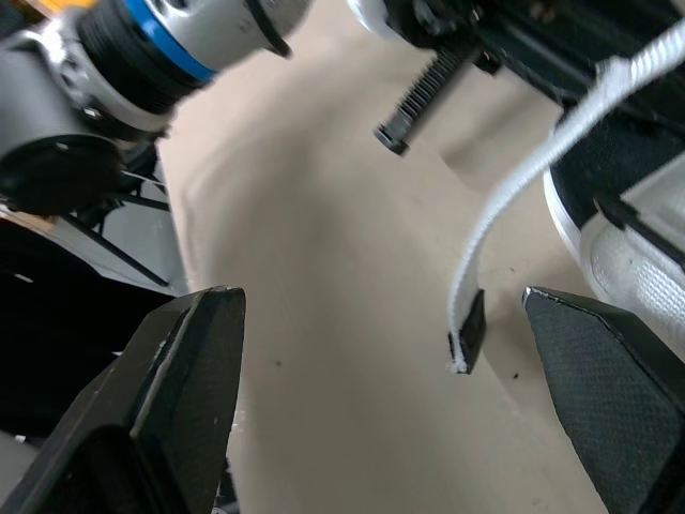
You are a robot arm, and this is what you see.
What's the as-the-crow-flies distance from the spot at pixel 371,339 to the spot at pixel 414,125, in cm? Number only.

8.4

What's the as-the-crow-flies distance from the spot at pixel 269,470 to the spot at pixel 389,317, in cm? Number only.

7.9

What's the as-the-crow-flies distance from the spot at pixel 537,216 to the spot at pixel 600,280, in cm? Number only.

3.9

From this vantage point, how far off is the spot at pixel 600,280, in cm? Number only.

11.5

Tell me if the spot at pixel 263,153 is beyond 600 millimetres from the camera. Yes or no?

no

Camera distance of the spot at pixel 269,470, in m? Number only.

0.168

